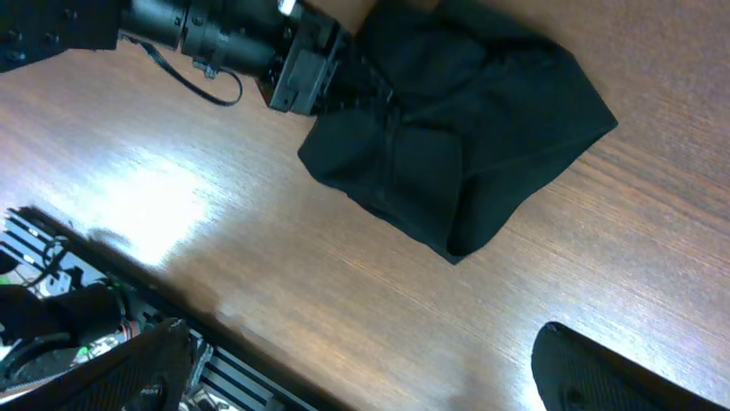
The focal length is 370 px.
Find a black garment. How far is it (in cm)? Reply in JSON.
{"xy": [495, 113], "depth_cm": 30.7}
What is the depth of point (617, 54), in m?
0.29
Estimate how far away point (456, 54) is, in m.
0.30
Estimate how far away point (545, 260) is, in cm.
32.2
